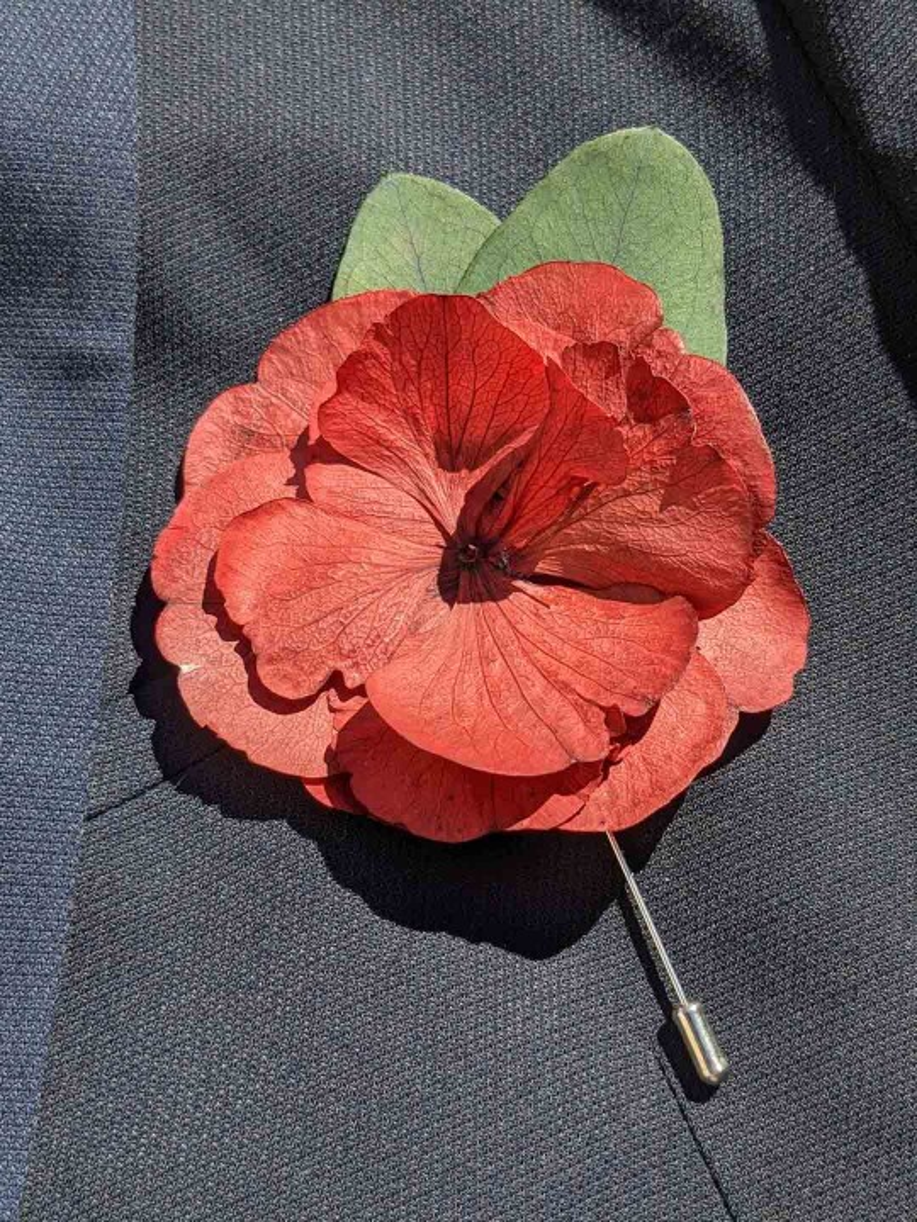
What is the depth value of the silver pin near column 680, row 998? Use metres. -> It's 0.225 m away.
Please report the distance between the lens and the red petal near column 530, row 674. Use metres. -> It's about 0.205 m away.
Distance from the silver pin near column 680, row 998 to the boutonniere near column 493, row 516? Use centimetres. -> Close to 6.1 cm.
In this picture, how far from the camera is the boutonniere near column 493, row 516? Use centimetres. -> About 21.6 cm from the camera.
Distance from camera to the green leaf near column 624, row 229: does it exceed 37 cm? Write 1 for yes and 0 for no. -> 0
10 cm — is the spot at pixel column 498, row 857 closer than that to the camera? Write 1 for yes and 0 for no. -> 0
